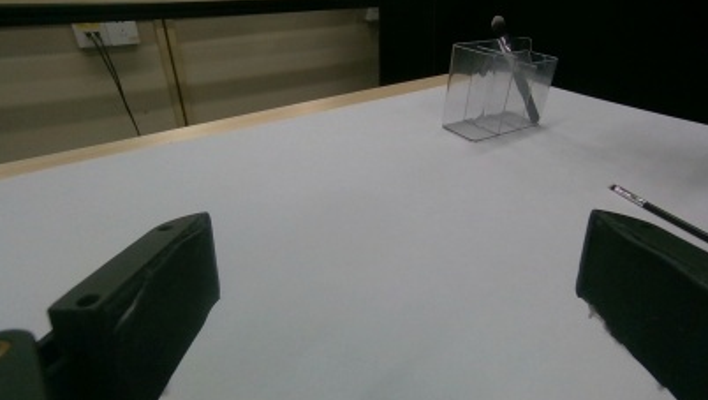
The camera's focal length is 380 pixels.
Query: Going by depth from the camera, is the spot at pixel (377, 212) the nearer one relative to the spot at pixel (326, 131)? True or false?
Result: true
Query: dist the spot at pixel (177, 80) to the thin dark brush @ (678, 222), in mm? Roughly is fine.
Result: 1514 millimeters
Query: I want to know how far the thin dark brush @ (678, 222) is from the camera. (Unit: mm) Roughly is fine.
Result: 314 millimeters
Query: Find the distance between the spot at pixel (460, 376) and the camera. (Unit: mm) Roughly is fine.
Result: 196 millimeters
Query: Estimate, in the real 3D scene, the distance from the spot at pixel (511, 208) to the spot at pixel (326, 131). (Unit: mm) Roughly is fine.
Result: 237 millimeters
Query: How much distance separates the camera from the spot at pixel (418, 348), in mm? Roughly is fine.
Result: 211 millimeters
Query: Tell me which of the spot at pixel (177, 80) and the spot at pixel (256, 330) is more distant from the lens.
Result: the spot at pixel (177, 80)
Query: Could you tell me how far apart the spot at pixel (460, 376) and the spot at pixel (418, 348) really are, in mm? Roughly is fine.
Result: 26 millimeters
